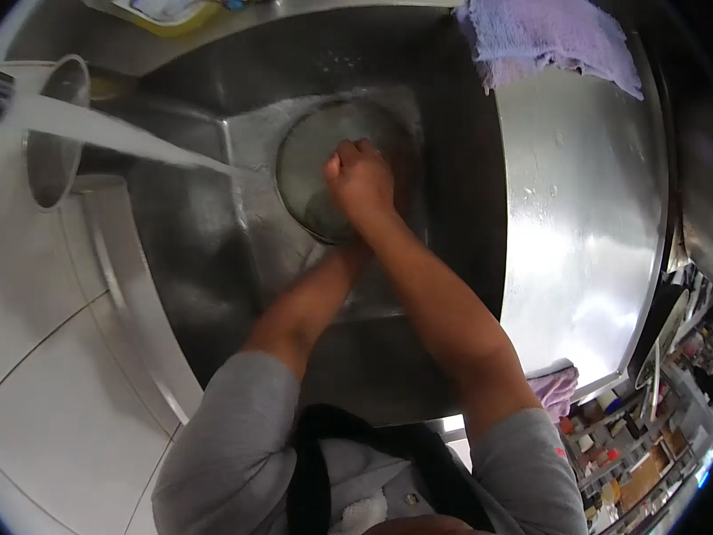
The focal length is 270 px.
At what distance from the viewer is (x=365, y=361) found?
0.63m

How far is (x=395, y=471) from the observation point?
17.9 centimetres

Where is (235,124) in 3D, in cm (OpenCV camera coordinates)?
(-24.3, -29.5, 46.4)

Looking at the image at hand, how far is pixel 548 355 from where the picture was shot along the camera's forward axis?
31.6cm

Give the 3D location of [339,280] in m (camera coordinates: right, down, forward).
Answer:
(-0.024, 0.019, 0.395)

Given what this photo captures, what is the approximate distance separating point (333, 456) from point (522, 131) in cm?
34.5

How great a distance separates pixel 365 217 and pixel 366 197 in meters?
0.03

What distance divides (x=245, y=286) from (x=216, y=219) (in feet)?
0.52

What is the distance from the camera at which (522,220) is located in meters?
0.25

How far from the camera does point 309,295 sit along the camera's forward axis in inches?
13.32

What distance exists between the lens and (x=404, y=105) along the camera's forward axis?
457mm

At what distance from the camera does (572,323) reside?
30.0 centimetres

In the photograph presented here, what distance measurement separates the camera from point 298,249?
62.8 centimetres

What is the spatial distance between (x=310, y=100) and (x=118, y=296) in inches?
18.73

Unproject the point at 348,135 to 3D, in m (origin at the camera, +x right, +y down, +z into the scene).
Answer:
(-0.013, -0.250, 0.477)

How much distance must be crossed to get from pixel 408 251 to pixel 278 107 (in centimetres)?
40.0

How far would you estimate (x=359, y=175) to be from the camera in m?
0.32
